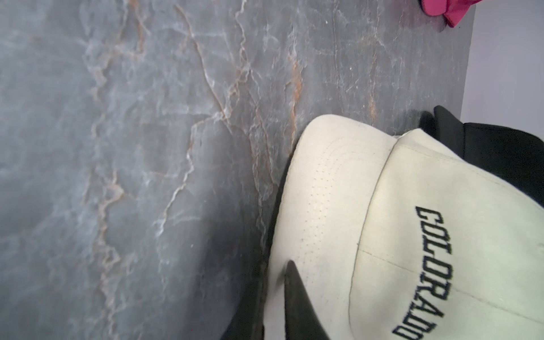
Find out if pixel (469, 27) is farther than 91 cm from the camera
Reply YES or NO. NO
How much distance separates the camera from pixel (166, 277), in centimeters? Tell me briefly. It's about 8.3 cm away.
what is distance between pixel (344, 27) and pixel (105, 223)
Give it in centimeters. Tell me briefly. 18.7 cm
If you measured straight from pixel (469, 27) to pixel (166, 277) with a ruler, what would you get, in centimeters? Tell me briefly. My estimate is 67.7 cm.
Pixel (344, 27) vs pixel (225, 320): how much deeper into the scene is the first, in centimeters? Tell me briefly. Pixel (344, 27) is 4.9 cm farther back.
Along the viewing direction, how far away is pixel (105, 223), in centimeters? Tell me briefly. I'd say 7.0 cm.
